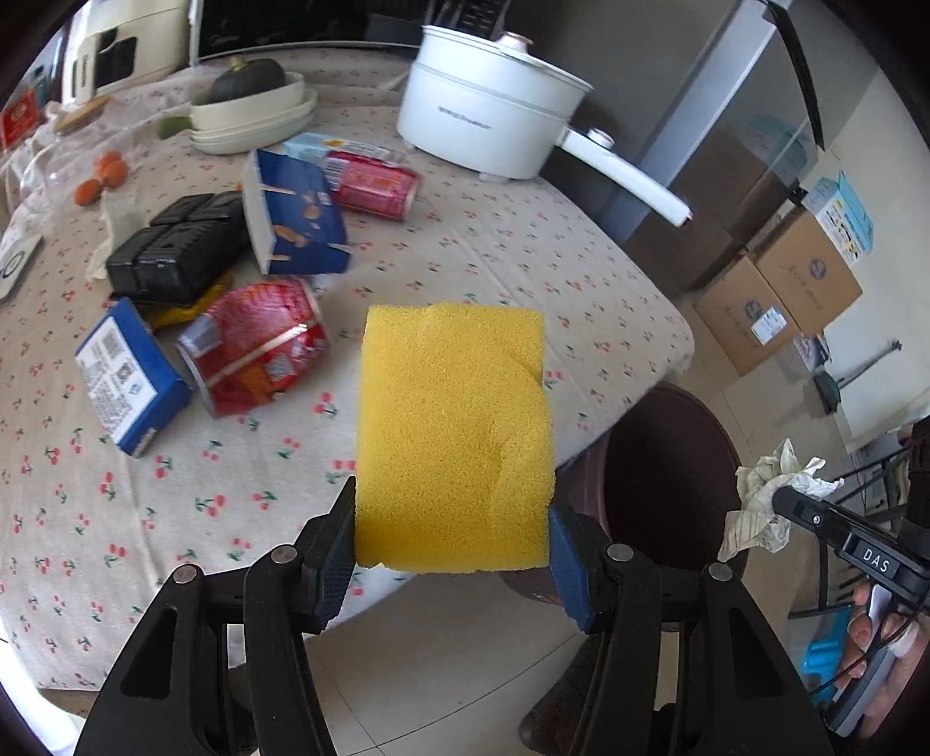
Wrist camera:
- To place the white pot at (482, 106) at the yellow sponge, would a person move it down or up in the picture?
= down
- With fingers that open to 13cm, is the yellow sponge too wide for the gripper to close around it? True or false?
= false
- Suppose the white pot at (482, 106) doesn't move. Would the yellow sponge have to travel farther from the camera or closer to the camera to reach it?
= farther
